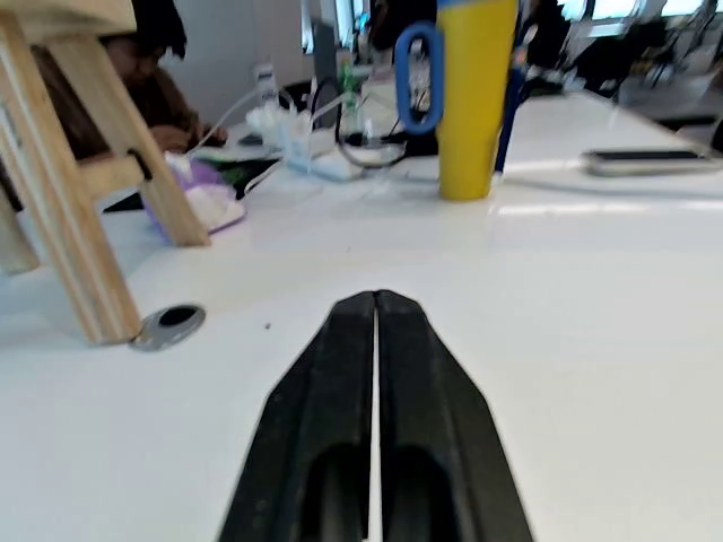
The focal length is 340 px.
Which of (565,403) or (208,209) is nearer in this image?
(565,403)

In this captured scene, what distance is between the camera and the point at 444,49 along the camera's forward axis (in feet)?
1.216

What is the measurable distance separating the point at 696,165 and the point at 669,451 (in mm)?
460

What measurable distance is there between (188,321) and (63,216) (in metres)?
0.109

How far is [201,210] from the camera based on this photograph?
443 millimetres

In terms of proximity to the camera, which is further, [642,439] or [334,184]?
[334,184]

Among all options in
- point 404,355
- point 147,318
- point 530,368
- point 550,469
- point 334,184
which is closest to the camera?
point 404,355

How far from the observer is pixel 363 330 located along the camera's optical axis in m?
0.077

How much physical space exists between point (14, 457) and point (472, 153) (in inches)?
18.69

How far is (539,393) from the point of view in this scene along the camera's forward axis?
0.635ft

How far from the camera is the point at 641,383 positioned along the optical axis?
192mm

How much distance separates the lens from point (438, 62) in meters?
0.375

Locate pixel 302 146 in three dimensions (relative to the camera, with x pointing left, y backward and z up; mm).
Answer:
(117, -625, 258)

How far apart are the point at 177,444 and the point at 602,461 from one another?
216 mm

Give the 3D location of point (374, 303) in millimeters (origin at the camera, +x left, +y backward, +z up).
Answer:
(-2, -89, -4)

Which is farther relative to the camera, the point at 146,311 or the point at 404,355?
the point at 146,311

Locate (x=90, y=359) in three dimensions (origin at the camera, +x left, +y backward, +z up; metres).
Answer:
(0.208, -0.259, -0.054)

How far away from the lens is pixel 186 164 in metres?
0.446

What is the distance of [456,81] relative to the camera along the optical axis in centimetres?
37.8

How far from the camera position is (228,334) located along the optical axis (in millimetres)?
268

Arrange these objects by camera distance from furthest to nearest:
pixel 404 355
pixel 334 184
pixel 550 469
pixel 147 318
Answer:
pixel 334 184, pixel 147 318, pixel 550 469, pixel 404 355

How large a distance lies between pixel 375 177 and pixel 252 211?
0.213m

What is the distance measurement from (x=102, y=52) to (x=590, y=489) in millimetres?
471
